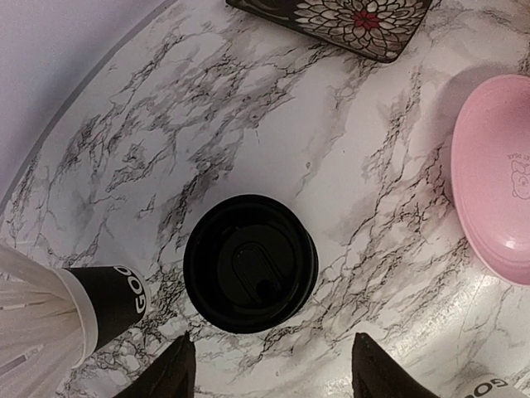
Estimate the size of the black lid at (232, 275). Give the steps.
Real span ≈ 8.9 cm
Opposite edges: (192, 303), (303, 227)
Span in the image = √((303 - 192)² + (303 - 227)²) = 135 px
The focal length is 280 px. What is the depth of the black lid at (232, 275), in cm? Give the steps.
Depth = focal length · real span / span in the image = 280 · 8.9 / 135 = 18.5 cm
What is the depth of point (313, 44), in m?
0.246
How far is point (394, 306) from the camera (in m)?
0.220
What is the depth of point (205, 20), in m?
0.273
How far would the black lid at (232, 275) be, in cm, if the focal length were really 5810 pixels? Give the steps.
Depth = focal length · real span / span in the image = 5810 · 8.9 / 135 = 383.0 cm
